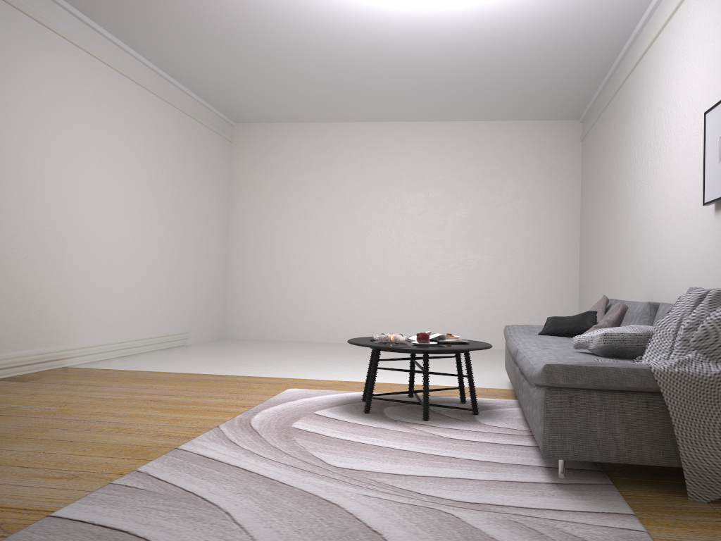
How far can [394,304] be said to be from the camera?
892 centimetres

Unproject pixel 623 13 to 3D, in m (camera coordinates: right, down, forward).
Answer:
(2.04, -2.21, 5.34)

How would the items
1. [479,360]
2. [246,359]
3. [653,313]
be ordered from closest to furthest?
[653,313] → [246,359] → [479,360]

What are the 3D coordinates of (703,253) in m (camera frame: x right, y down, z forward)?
(2.03, -0.11, 3.97)

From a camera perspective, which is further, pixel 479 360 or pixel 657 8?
pixel 479 360

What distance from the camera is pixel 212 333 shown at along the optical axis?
883 centimetres

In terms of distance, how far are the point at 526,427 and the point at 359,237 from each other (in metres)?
5.74

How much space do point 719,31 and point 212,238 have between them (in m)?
6.72

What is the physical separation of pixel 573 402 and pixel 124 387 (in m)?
3.42

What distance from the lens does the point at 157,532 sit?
1.91 meters

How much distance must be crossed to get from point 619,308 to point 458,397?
4.37 feet

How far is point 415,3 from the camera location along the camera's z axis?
5.27 meters

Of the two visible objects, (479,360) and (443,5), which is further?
(479,360)

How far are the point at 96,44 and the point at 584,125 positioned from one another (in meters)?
6.03

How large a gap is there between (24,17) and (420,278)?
5.58 m

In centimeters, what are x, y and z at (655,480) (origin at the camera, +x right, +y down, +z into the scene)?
(115, 89, 266)

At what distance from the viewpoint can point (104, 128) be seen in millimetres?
6130

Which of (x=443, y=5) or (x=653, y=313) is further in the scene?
(x=443, y=5)

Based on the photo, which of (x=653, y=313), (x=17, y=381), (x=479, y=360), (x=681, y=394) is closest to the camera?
(x=681, y=394)

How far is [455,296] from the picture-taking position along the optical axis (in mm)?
8804

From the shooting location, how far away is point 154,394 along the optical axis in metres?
4.37

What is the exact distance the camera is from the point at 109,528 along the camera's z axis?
1937 millimetres

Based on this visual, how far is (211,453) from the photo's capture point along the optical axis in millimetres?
2837
